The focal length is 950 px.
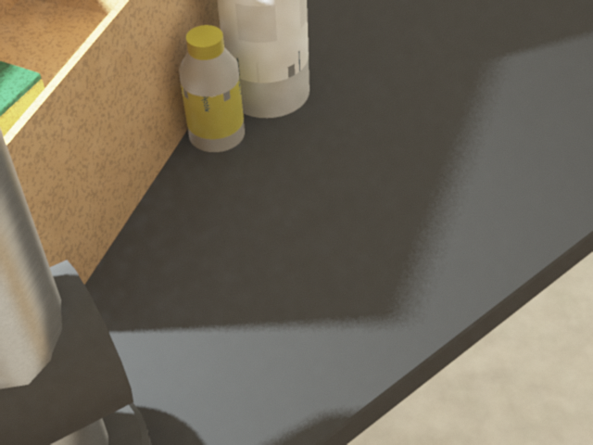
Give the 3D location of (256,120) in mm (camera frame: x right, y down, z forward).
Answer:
(-36, -91, 855)

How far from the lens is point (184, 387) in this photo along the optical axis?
0.662 m

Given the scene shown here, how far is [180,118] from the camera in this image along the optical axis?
32.63 inches

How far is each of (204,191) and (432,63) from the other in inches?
10.41

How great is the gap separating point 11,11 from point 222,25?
0.294 m

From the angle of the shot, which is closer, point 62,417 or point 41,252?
point 41,252

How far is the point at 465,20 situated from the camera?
3.111ft

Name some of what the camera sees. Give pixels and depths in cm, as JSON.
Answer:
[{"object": "bottle", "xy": [211, 91], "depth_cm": 77.9}]

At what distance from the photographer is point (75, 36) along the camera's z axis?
3.110 feet

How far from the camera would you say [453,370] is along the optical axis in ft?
5.718

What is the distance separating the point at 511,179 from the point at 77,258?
1.178 ft

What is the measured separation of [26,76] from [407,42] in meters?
0.362

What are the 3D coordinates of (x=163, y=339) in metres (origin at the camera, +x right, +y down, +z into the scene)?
(-0.097, 0.085, 0.691)

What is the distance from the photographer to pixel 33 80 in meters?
0.850

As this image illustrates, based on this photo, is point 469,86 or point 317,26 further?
point 317,26

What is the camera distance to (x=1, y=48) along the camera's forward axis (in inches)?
36.95

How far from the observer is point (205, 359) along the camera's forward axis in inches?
26.70

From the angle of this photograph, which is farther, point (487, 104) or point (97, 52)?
point (487, 104)
